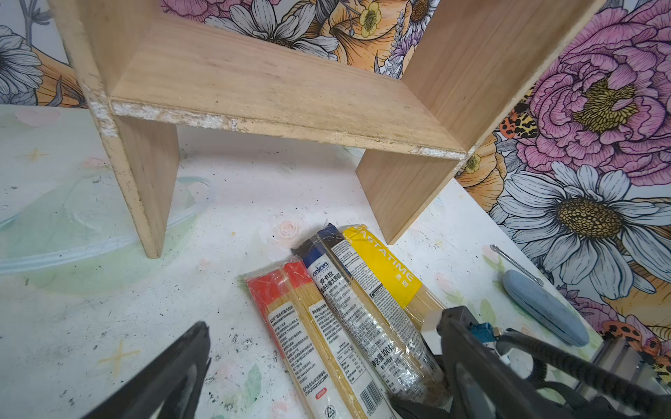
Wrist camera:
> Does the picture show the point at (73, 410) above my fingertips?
No.
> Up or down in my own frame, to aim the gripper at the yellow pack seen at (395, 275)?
Move the gripper down.
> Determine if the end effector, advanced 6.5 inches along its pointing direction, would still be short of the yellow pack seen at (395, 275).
Yes.
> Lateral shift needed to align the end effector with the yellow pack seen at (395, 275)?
11.4 centimetres right, roughly.
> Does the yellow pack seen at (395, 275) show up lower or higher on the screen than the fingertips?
The yellow pack seen at (395, 275) is higher in the photo.
